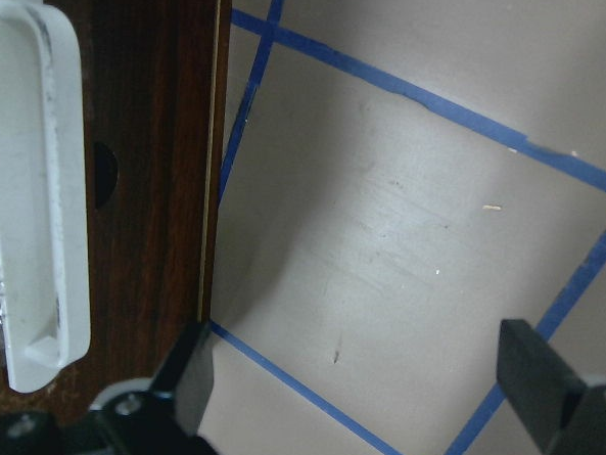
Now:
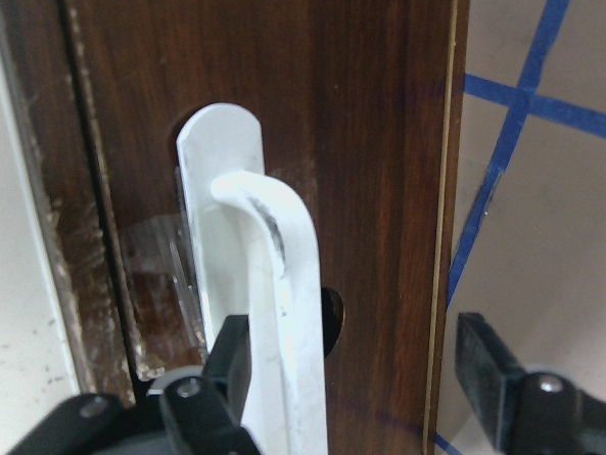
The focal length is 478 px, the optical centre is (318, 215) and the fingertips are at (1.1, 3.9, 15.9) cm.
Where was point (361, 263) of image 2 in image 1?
[135, 133]
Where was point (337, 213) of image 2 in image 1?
[113, 81]
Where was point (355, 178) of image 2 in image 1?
[130, 58]
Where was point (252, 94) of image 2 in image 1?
out of view
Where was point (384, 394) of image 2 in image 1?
[157, 264]
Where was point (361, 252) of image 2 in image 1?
[135, 122]
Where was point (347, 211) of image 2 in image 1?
[123, 83]
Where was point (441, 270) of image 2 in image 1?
[213, 168]
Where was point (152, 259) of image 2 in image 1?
out of view
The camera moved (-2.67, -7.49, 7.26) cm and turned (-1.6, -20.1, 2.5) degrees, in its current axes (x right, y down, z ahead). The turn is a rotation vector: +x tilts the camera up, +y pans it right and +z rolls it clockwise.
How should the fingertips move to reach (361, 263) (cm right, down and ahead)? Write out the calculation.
Same point in image 1: (135, 133)
Lens distortion: small
Corrected for the turn = (135, 133) rotated by (1.6, 20.1, -2.5) degrees = (307, 129)
Disparity in y = 129 - 263 = -134 px
Pixels from centre = 129 - 215 = -86 px
Depth = (focal length * move down - pixels from centre * move ahead) / disparity = (478 * (-7.49) - (-86) * 7.26) / (-134) = (-3580.22 - (-624.36)) / (-134) = -2955.86 / (-134) = 22.1 cm
Right of the camera = (x - centre x) * depth / focal length = (361 - 318) * 22.1 / 478 = 2.0 cm
Down from the camera = (y - centre y) * depth / focal length = (263 - 215) * 22.1 / 478 = 2.2 cm
From the fingertips = (right, down, depth) - fingertips = (2.0, 2.2, 22.1) - (1.1, 3.9, 15.9) = (0.9, -1.7, 6.2) cm
Between the fingers? no
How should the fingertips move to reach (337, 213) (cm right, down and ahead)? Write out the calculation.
Same point in image 1: (113, 81)
Lens distortion: small
Corrected for the turn = (113, 81) rotated by (1.6, 20.1, -2.5) degrees = (286, 83)
Disparity in y = 83 - 213 = -130 px
Pixels from centre = 83 - 215 = -132 px
Depth = (focal length * move down - pixels from centre * move ahead) / disparity = (478 * (-7.49) - (-132) * 7.26) / (-130) = (-3580.22 - (-958.32)) / (-130) = -2621.9 / (-130) = 20.2 cm
Right of the camera = (x - centre x) * depth / focal length = (337 - 318) * 20.2 / 478 = 0.8 cm
Down from the camera = (y - centre y) * depth / focal length = (213 - 215) * 20.2 / 478 = -0.1 cm
From the fingertips = (right, down, depth) - fingertips = (0.8, -0.1, 20.2) - (1.1, 3.9, 15.9) = (-0.3, -4.0, 4.3) cm
Between the fingers? no
